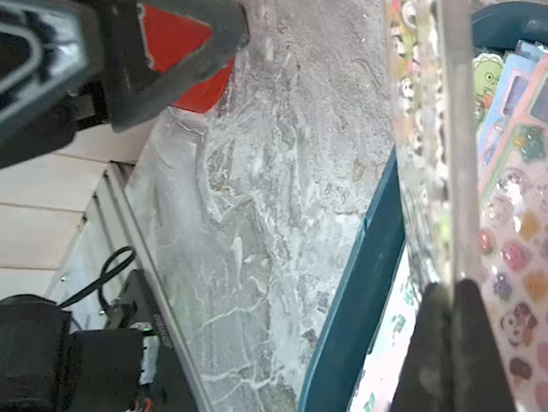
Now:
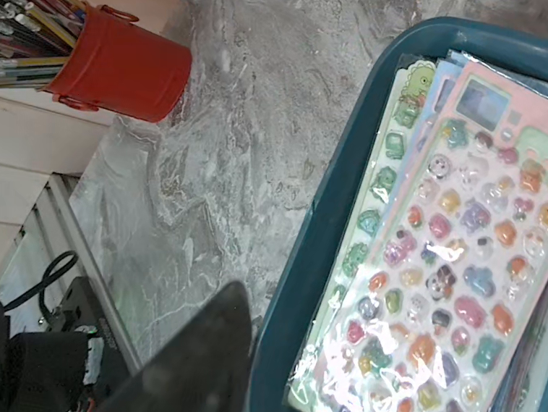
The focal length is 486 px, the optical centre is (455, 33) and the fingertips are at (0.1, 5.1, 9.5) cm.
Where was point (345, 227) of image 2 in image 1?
[401, 249]
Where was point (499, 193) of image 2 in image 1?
out of view
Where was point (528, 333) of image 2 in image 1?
out of view
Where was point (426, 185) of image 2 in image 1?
[497, 205]
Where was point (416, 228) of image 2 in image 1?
[487, 254]
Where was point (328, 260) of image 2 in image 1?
[384, 284]
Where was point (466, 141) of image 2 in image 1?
[545, 153]
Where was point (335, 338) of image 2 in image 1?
[395, 378]
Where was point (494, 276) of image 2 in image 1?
out of view
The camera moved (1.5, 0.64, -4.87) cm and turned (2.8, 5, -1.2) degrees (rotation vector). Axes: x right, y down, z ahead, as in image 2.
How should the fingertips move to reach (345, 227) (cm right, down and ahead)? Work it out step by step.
Same point in image 1: (401, 249)
Lens distortion: small
Corrected for the turn = (401, 249) rotated by (-2.8, -5, 1.2) degrees = (351, 280)
Parallax in y = 280 - 227 = 53 px
Pixels from centre = 280 - 33 = 247 px
Depth = (focal length · move down - pixels from centre · move ahead) / parallax = (486 · 0.64 - 247 · (-4.87)) / 53 = (311.04 - (-1202.89)) / 53 = 1513.93 / 53 = 28.6 cm
Right of the camera ≈ -6.4 cm
Down from the camera ≈ 10.6 cm
Offset = (right, down, depth) - fingertips = (-6.4, 10.6, 28.6) - (0.1, 5.1, 9.5) = (-6.5, 5.5, 19.1) cm
Between the fingers? no
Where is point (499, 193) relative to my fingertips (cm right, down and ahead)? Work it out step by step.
Same point in image 1: out of view, so can't triangulate
Estimated depth ≈ 25.6 cm
Right of the camera ≈ 2.3 cm
Down from the camera ≈ 7.9 cm
Offset = (right, down, depth) - fingertips = (2.3, 7.9, 25.6) - (0.1, 5.1, 9.5) = (2.2, 2.8, 16.1) cm
Between the fingers? no
